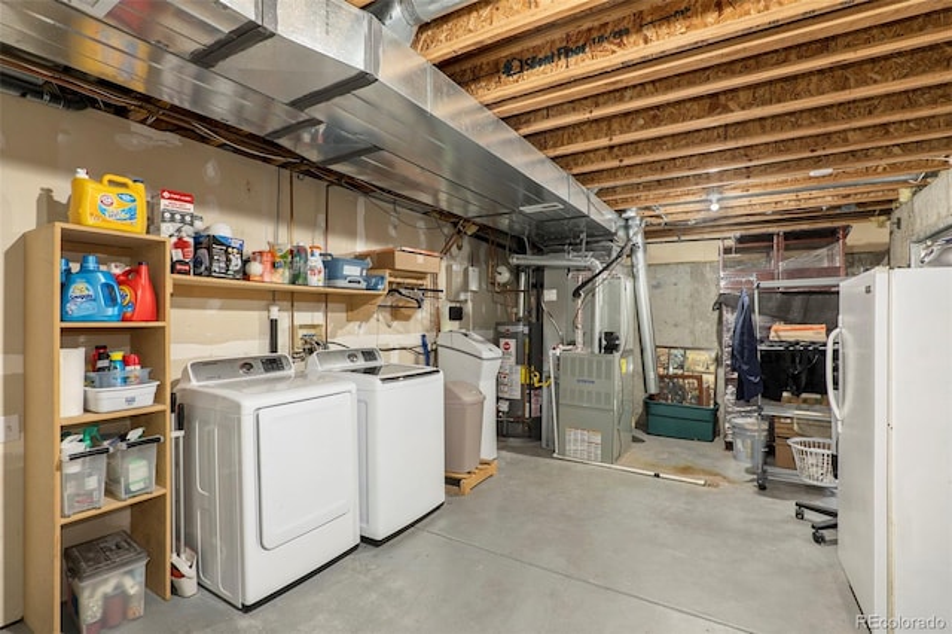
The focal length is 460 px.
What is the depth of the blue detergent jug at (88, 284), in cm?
202.3
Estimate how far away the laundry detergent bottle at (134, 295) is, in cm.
220.7
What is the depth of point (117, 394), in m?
2.094
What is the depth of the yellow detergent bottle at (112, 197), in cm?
206.6
